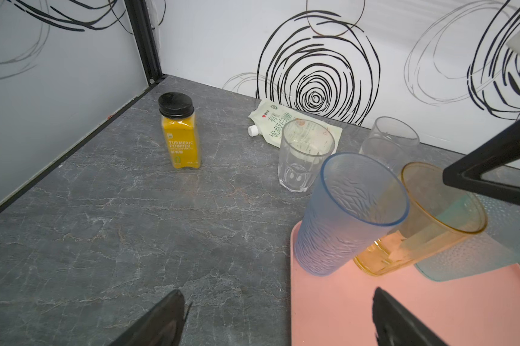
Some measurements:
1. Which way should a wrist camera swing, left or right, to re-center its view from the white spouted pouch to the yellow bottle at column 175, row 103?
left
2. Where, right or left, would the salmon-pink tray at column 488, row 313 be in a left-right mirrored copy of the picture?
left
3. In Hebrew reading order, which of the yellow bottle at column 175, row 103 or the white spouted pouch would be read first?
the white spouted pouch
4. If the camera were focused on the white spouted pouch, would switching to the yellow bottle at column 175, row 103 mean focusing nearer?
yes
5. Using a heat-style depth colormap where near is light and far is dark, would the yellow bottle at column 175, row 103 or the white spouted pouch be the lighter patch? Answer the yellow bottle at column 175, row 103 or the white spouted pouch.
the yellow bottle
